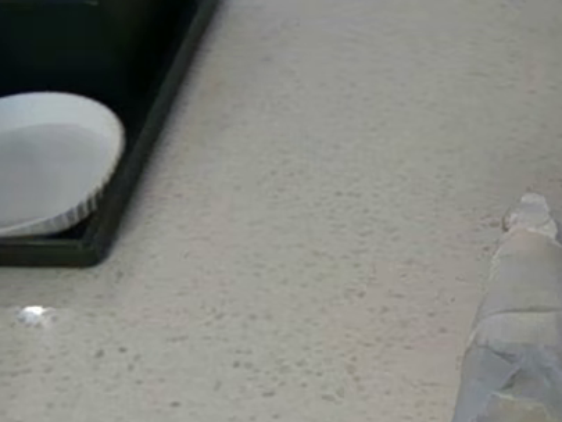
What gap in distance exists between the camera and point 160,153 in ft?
1.513

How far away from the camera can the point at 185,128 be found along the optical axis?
47.2cm

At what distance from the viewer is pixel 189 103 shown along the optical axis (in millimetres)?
487

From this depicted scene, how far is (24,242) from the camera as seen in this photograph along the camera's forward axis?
0.412 m

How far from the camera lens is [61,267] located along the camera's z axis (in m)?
0.413
